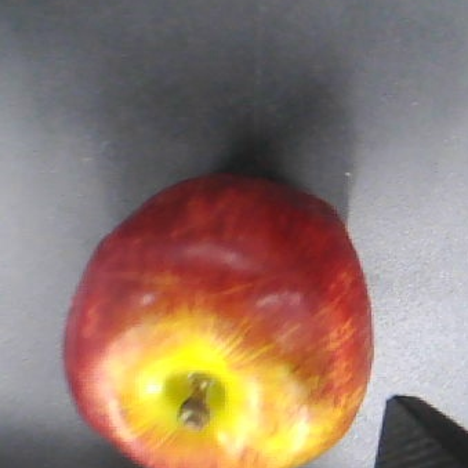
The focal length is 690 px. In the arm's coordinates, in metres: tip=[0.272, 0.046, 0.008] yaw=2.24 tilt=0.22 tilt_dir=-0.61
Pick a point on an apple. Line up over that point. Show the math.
Apple: pixel (218, 329)
Where the gripper would land: (191, 372)
Error right in the picture: about 0.005 m
Error up in the picture: about 0.011 m
Picture right, in the arm's axes = (cos(yaw), sin(yaw)) = (cos(2.24), sin(2.24)) = (-0.620, 0.784)
Picture up, in the arm's axes = (-sin(yaw), cos(yaw)) = (-0.784, -0.620)
Move = error right * picture right + error up * picture up = 0.005 * (-0.620, 0.784) + 0.011 * (-0.784, -0.620) = (-0.012, -0.003) m
Target = tip + move = (0.272, 0.046) + (-0.012, -0.003) = (0.260, 0.043) m
Distance to move = sqrt((-0.012)^2 + (-0.003)^2) = 0.012 m
Lined up before moving (within 0.02 m)? 0.012 < 0.02, so yes
